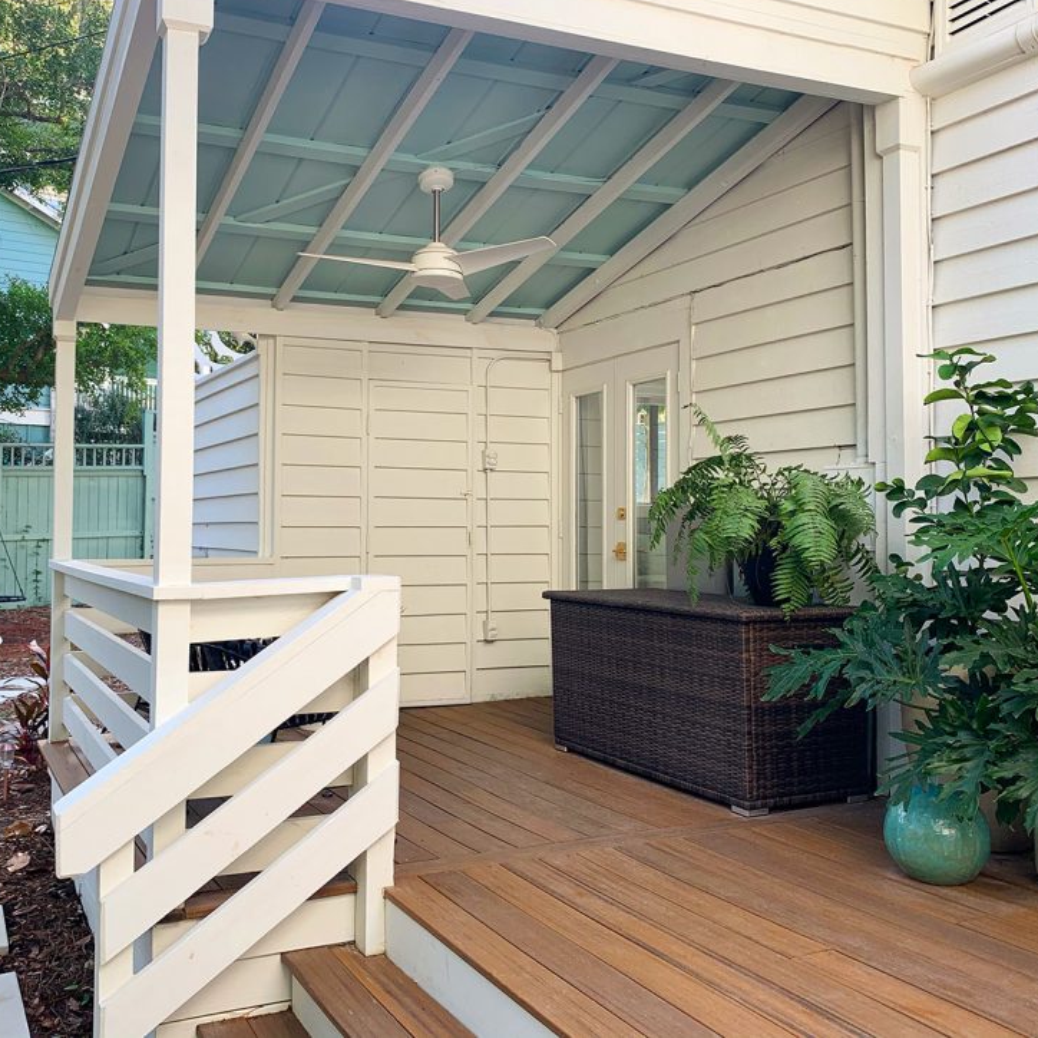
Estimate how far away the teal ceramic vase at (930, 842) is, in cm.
269.9
